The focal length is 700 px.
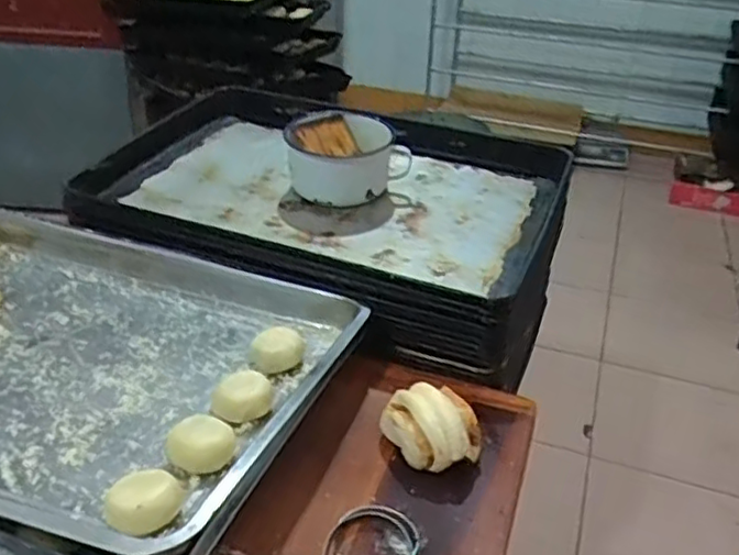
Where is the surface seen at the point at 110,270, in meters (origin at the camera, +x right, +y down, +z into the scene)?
(-0.314, -0.008, 0.860)

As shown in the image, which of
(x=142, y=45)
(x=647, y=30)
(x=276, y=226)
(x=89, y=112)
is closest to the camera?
(x=276, y=226)

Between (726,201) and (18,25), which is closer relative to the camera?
(18,25)

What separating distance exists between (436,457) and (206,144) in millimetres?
687

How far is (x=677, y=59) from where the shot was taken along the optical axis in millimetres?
2556

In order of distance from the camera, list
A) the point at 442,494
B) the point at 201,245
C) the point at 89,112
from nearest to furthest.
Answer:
the point at 442,494, the point at 201,245, the point at 89,112

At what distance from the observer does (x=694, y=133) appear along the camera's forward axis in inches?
101.79

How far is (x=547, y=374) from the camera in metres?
1.77

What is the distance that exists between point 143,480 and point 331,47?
68.51 inches

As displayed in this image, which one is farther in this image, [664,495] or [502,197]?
[664,495]

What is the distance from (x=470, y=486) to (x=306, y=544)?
16.0 cm

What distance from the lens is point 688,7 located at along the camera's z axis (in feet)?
7.78

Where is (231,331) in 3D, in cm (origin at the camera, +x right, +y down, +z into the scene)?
(-15.2, 5.9, 78.1)

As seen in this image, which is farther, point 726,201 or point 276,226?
point 726,201

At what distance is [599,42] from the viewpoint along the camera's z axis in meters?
2.60

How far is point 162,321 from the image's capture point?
788 mm

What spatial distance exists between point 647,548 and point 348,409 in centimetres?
94.1

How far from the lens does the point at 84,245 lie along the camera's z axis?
87.9cm

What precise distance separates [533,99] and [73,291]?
2344 mm

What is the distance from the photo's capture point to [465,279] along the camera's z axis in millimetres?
829

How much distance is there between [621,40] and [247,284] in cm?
224.1

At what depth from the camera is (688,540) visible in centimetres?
138.2

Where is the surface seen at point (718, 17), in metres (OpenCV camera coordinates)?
(1.206, -0.900, 2.388)
